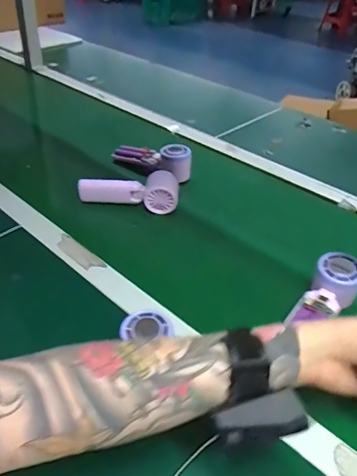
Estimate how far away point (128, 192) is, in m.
0.703
